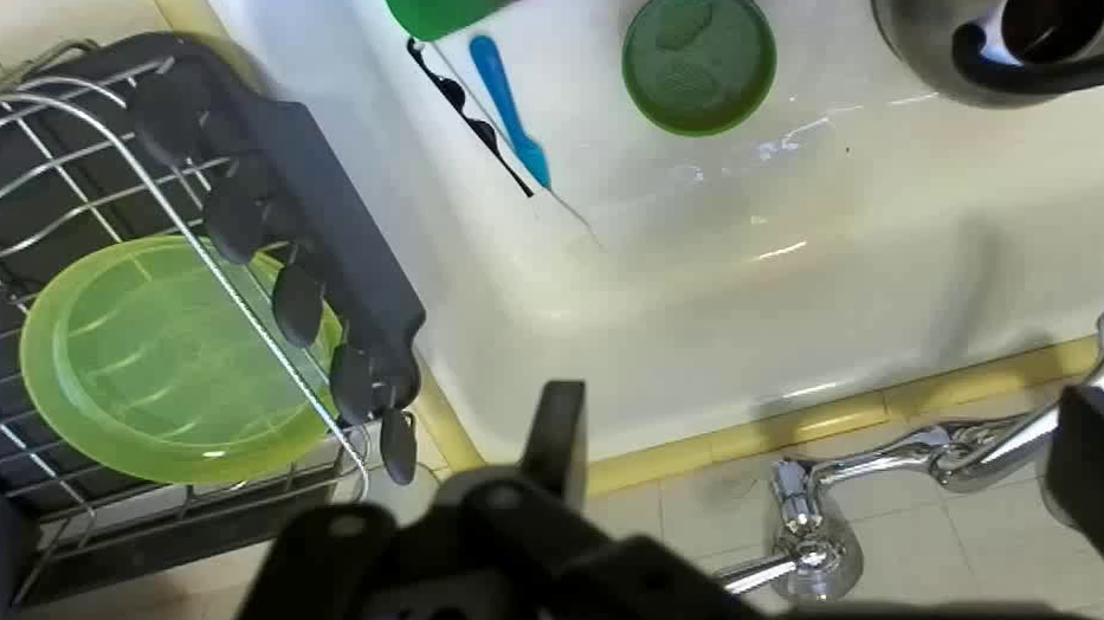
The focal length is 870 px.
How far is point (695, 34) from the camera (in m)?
0.664
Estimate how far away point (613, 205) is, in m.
0.779
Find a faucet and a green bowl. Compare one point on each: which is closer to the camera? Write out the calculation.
Faucet: at (963, 453), depth ≈ 53.8 cm
Green bowl: at (701, 49), depth ≈ 67.2 cm
Compare the depths: 53.8 < 67.2
Closer: faucet
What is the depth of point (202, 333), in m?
0.560
